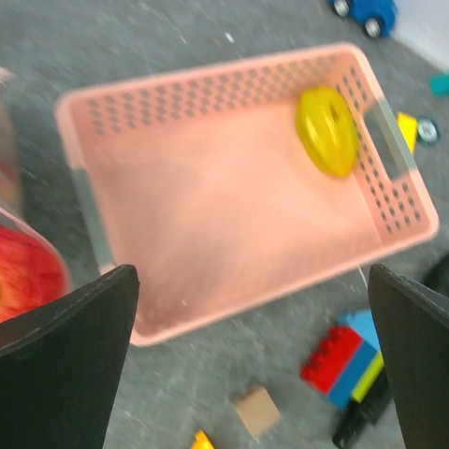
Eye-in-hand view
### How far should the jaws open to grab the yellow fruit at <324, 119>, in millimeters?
Maybe 57mm.

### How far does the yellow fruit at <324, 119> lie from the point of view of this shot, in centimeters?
Approximately 41.4cm.

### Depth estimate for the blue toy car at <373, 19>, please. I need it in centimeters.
The camera is 51.1cm from the blue toy car at <373, 19>.

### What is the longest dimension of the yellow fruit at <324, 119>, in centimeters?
Around 9.7cm long.

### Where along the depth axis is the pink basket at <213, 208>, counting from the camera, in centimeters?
It's about 41.1cm away.

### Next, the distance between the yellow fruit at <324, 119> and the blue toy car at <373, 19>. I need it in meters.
roughly 0.198m

